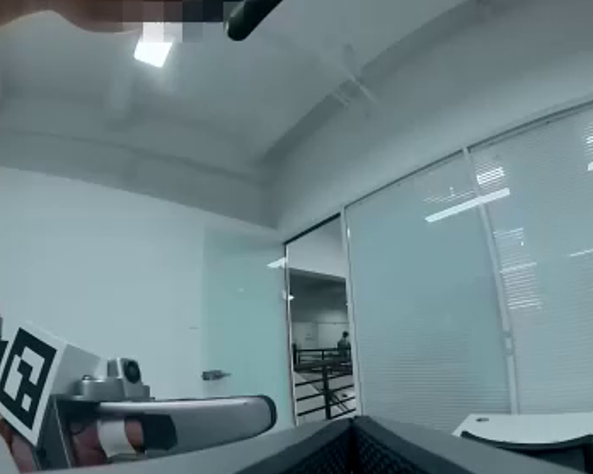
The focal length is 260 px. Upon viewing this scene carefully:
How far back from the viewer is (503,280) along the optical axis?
1.269 meters

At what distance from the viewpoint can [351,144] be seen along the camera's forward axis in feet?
8.755

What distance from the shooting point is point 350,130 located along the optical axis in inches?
108.08

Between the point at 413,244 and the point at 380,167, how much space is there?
33.05 inches

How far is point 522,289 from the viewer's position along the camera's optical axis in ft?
3.828

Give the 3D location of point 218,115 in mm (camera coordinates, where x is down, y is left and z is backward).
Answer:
(-1400, 911, -3000)

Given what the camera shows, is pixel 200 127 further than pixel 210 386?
Yes

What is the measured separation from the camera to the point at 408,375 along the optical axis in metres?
1.554

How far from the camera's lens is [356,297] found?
6.964 feet

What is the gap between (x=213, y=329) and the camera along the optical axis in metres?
2.452

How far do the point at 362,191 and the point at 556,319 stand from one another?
1.879 metres

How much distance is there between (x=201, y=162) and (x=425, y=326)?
2914 mm

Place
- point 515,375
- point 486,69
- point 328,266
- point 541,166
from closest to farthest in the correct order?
1. point 515,375
2. point 541,166
3. point 486,69
4. point 328,266

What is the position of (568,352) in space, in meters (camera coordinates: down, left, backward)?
(0.577, -1.509, -0.839)

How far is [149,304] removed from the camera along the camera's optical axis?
2.242 m

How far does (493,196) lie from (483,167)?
253 millimetres

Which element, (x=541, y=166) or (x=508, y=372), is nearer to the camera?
(x=508, y=372)

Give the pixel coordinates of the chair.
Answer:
[551,454]
